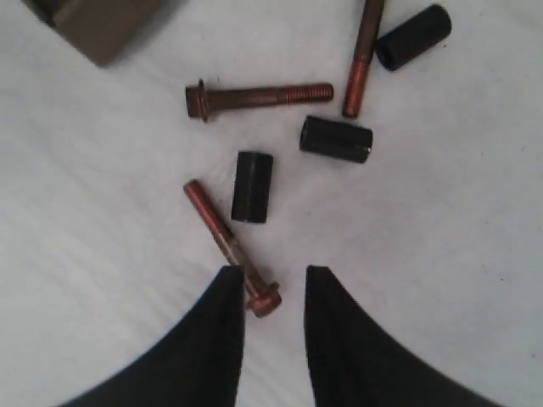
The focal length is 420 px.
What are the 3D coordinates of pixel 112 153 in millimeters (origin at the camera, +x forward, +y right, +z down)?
(202, -77, -16)

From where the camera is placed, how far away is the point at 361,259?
21.4cm

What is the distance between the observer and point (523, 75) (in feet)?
0.72

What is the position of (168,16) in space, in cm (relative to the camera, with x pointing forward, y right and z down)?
(20.5, -5.0, -8.2)

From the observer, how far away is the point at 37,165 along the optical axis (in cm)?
19.9

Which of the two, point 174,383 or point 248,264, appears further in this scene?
point 248,264

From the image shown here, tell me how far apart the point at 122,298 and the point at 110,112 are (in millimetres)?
90

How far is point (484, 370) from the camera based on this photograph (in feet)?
0.72

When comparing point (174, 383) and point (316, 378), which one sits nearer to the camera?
point (174, 383)

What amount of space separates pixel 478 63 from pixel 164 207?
17.6 cm

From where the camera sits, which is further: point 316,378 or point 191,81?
point 191,81

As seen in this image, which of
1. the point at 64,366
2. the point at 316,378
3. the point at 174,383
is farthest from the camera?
the point at 64,366

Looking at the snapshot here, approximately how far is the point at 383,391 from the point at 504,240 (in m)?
0.19

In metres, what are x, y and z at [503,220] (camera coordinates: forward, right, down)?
(0.219, 0.120, 0.018)

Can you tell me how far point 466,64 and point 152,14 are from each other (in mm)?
160

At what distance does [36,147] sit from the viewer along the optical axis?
19.9 centimetres

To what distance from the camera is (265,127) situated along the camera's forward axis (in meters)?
0.21

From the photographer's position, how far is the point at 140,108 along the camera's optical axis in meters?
0.20

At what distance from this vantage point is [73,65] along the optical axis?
0.20m

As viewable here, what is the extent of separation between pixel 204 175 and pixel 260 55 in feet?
0.21

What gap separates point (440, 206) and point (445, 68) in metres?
0.07

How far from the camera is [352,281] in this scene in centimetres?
21.5

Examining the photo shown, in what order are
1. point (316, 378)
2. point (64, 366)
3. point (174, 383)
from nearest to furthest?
point (174, 383), point (316, 378), point (64, 366)
